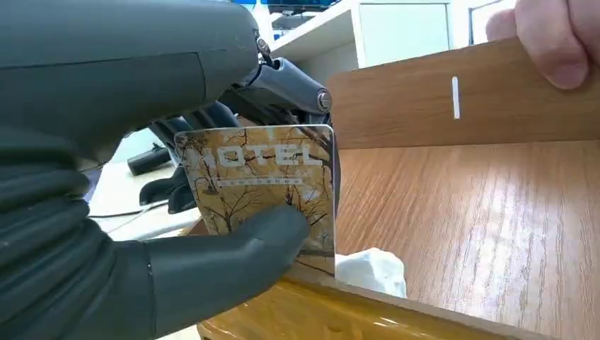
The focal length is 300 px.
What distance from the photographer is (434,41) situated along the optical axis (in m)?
0.480

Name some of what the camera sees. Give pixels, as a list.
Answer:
- brown card printed HOTEL [258, 184]
